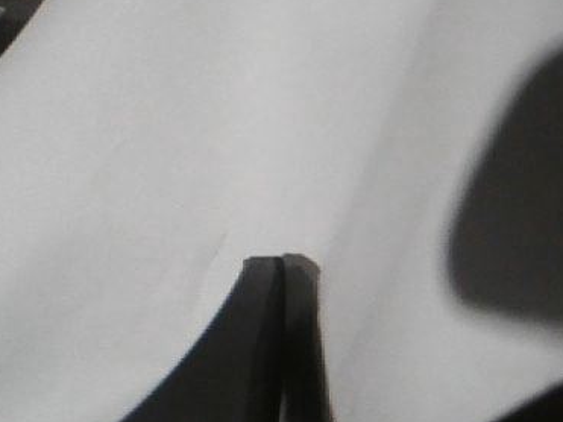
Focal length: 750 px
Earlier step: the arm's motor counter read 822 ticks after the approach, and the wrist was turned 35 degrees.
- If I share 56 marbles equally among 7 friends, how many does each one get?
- Each friend gets 8 marbles.
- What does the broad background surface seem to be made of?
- It looks like cloth or paper, though the blur makes it hard to tell which.
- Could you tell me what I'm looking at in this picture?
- It's a blurry close-up of a smooth white surface, with a dark pointed shape, probably a gripper finger, at the bottom and a dark rounded shape at the right edge.
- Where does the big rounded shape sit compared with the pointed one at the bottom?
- The rounded shape is to the right of the pointed one and higher up.
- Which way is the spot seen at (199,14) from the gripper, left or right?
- The spot seen at (199,14)? left.
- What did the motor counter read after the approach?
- 822 ticks
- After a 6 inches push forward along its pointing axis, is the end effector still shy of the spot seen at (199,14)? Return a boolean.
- false
